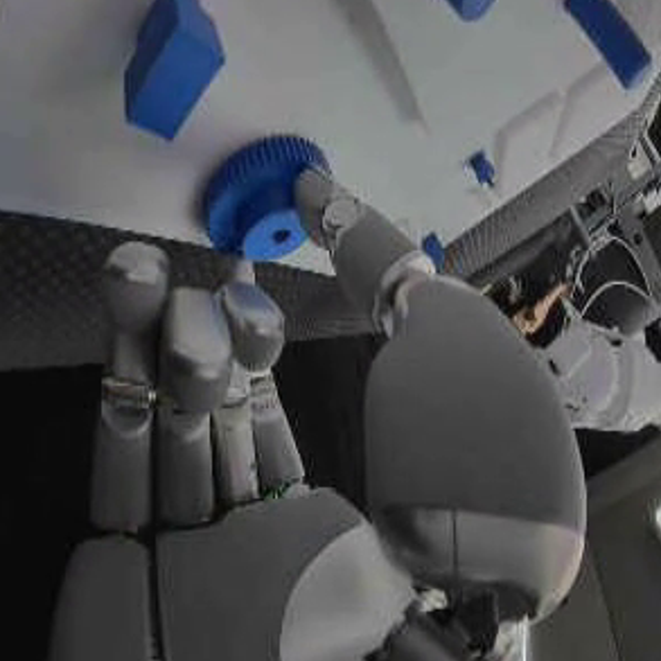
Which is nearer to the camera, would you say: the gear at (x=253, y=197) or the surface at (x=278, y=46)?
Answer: surface at (x=278, y=46)
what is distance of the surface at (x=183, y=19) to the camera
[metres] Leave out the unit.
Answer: 0.041
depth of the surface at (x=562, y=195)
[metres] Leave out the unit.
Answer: 0.421
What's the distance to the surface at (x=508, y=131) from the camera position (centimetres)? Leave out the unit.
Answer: 16.5
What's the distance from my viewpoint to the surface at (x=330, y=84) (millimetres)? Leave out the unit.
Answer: 96
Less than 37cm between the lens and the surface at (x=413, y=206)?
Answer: Yes.
